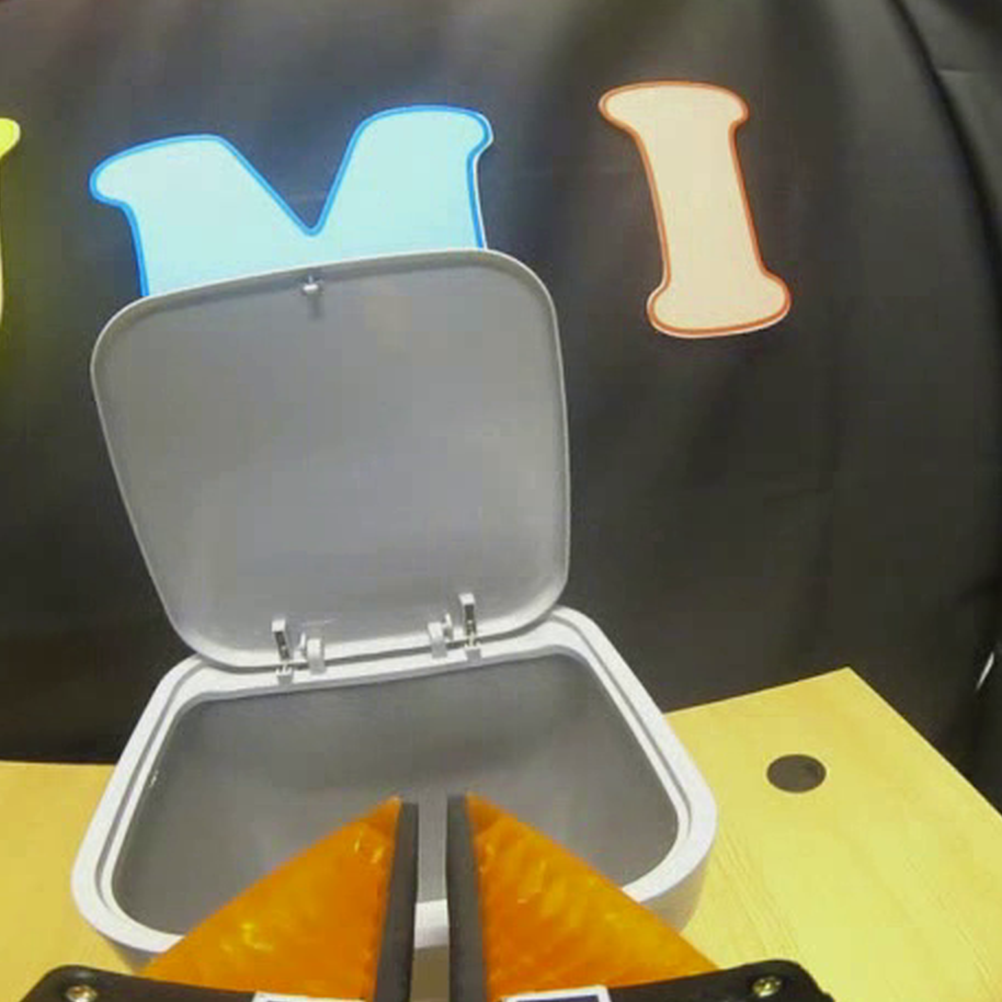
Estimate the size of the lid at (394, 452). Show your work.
True span ~ 19.9 cm
Opposite edges: (120, 493), (565, 427)
Span in pixels = sqrt((565 - 120)**2 + (493 - 427)**2) = 450 px
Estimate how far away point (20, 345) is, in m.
0.538
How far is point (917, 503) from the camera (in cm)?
66.5
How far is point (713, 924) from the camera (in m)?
0.380
